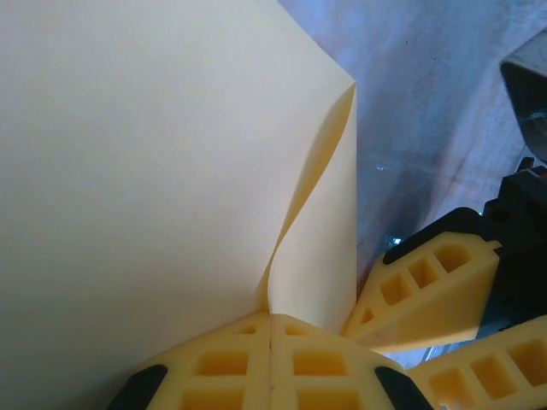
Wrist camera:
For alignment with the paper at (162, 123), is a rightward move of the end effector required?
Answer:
No.
